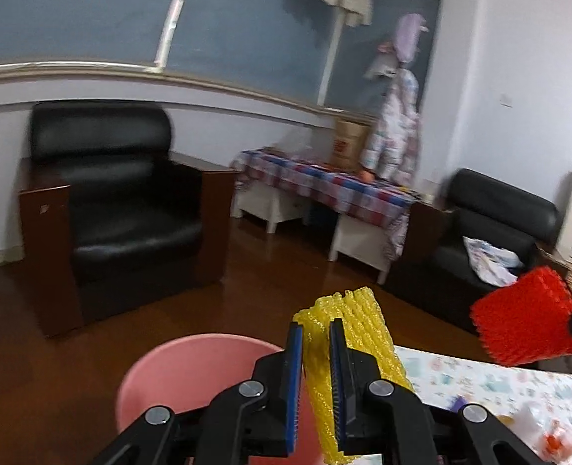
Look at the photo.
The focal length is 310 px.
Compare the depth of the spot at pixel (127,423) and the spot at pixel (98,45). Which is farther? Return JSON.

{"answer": "spot at pixel (98,45)"}

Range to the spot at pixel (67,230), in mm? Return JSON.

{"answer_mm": 794}

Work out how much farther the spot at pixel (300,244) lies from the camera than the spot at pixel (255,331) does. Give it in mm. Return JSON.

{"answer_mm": 921}

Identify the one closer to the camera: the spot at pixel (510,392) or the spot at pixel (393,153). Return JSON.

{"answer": "spot at pixel (510,392)"}

